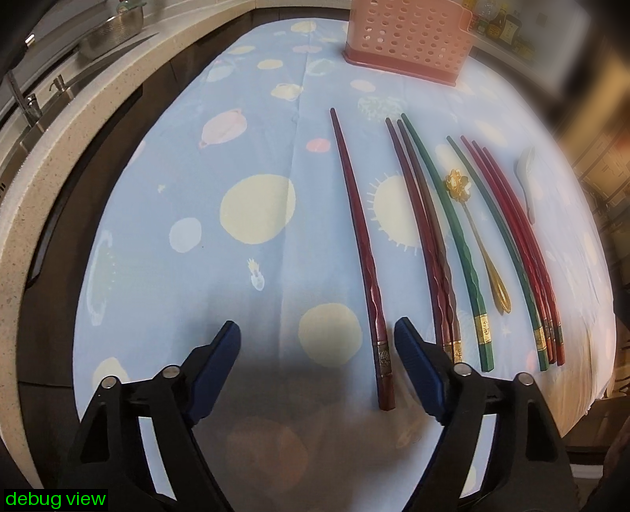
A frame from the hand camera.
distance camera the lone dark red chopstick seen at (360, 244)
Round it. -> 15 cm.
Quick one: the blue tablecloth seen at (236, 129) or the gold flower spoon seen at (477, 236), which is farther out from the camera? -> The blue tablecloth.
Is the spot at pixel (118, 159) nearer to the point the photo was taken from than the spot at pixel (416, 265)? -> Nope.
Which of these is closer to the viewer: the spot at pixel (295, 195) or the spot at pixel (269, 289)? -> The spot at pixel (269, 289).
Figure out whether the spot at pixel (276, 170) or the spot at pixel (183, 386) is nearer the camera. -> The spot at pixel (183, 386).
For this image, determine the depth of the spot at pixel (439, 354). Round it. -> 8 cm.
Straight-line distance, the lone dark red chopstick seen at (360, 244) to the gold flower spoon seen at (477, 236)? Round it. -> 10 cm.
